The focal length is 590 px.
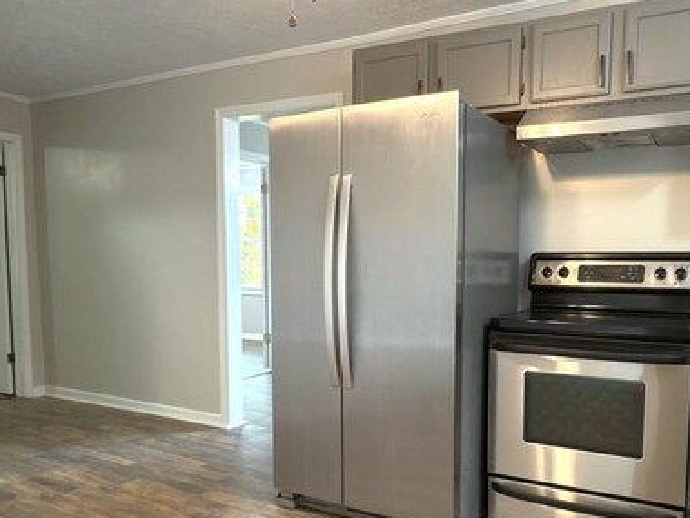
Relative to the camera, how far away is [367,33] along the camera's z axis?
3417mm

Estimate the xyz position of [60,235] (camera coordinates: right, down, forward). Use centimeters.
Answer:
(-232, -18, 503)

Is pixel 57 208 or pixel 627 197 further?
pixel 57 208

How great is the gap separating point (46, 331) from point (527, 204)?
13.8ft

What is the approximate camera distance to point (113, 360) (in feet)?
15.5

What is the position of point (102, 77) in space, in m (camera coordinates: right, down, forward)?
(-1.73, -1.29, 4.48)

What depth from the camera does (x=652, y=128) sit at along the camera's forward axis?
222cm

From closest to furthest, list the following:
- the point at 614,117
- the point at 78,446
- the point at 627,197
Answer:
the point at 614,117, the point at 627,197, the point at 78,446

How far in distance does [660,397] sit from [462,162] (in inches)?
45.8

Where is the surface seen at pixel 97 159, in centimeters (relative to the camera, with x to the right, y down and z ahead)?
(-190, -75, 477)

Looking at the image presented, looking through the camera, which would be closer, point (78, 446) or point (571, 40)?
point (571, 40)

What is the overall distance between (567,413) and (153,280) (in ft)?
10.6

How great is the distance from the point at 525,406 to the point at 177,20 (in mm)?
2688

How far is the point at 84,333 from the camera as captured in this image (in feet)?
16.1

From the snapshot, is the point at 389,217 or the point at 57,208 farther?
the point at 57,208

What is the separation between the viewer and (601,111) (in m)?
2.40

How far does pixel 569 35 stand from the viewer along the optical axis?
258 cm

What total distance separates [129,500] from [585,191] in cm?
272

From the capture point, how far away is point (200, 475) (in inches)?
127

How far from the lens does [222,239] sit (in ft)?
13.5

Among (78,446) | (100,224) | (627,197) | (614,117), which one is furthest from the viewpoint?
(100,224)

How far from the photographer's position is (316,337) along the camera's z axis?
8.60ft

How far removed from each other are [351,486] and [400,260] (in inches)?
40.5
